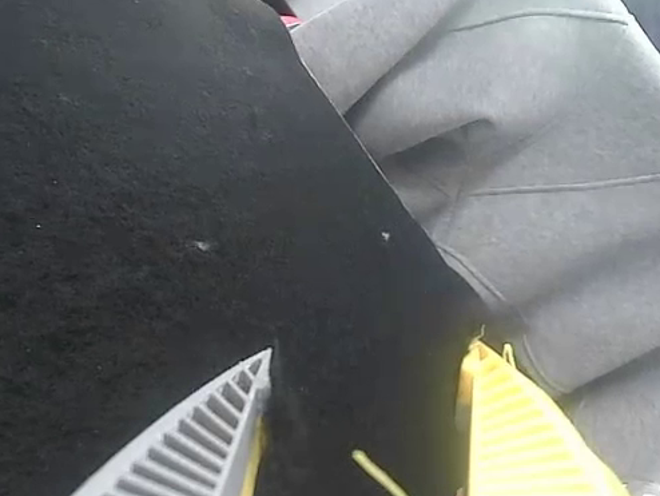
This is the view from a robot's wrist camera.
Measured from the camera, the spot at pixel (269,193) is 346 millimeters away.
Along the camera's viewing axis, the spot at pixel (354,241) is 382 millimeters out.
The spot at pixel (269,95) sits 408 millimeters from the camera.
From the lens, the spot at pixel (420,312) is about 392 millimeters away.
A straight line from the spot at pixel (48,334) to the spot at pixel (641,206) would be 500 millimeters long.
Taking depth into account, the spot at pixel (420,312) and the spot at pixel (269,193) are 127 millimeters apart.
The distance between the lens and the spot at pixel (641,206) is 535 millimeters.
